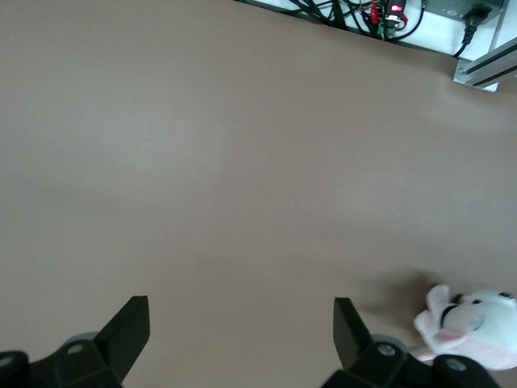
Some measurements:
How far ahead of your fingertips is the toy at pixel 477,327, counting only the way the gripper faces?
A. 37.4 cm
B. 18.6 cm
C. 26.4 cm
C
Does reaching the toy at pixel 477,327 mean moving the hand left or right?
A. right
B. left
A
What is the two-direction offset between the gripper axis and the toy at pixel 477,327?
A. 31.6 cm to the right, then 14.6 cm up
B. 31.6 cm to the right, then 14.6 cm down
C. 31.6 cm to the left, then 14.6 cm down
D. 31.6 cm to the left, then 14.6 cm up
B
